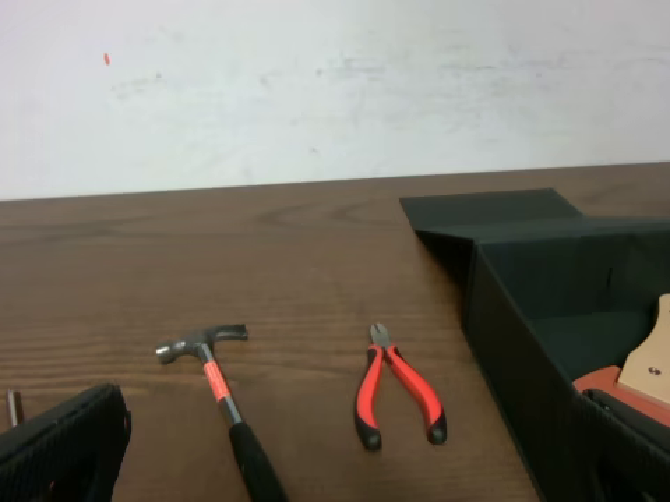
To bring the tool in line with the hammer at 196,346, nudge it left.
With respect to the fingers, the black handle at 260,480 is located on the left.
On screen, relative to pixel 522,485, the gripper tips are higher.
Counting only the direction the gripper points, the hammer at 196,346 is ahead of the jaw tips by 8.0 in.
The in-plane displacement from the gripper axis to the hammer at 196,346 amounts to 4.6 in left and 5.6 in down.
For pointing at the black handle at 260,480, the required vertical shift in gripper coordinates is down.
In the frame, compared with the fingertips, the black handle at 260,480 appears lower.
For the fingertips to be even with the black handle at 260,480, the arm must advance 3.8 in.
